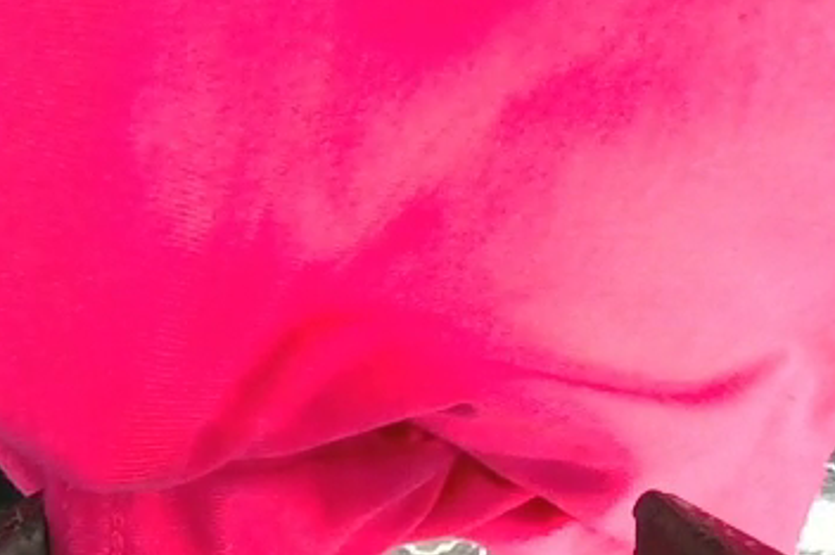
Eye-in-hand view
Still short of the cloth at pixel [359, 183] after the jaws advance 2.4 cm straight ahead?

No.

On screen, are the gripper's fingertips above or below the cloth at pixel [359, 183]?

Below.

